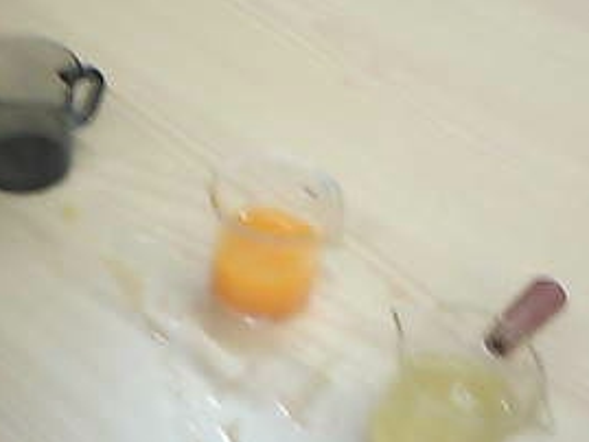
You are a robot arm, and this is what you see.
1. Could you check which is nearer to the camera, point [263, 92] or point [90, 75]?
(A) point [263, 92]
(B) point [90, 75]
B
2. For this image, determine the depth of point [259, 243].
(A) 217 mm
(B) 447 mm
B
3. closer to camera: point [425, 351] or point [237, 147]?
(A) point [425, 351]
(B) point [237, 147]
A
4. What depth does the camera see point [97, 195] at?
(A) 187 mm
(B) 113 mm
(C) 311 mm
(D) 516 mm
D
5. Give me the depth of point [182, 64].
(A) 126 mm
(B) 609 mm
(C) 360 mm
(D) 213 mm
B
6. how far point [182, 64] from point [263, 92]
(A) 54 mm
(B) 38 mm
A
